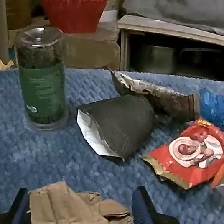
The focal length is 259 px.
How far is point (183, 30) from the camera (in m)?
0.754
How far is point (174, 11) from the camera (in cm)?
81.6
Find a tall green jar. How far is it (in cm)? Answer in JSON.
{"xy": [41, 77], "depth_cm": 28.2}
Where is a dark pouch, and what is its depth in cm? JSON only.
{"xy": [118, 127], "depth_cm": 27.8}
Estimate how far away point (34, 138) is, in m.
0.320
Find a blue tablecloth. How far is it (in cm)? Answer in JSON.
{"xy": [6, 136], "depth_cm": 32.1}
